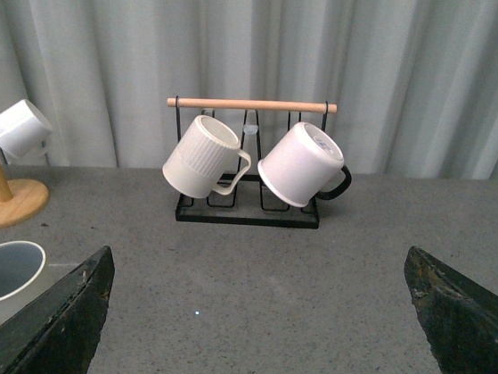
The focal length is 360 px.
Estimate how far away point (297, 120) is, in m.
0.570
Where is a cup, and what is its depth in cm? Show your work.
Location: (193, 169)
Opposite edges: (187, 194), (231, 129)
Size in pixels = sqrt((231 - 187)**2 + (194 - 129)**2) = 78 px
Actual size ~ 11.4 cm
Depth = focal length * actual size / size in pixels = 360 * 11.4 / 78 = 52.6 cm
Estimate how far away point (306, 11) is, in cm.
56.9
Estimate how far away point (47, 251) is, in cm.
50.7
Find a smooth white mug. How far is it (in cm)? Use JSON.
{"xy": [20, 128], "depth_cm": 52.2}
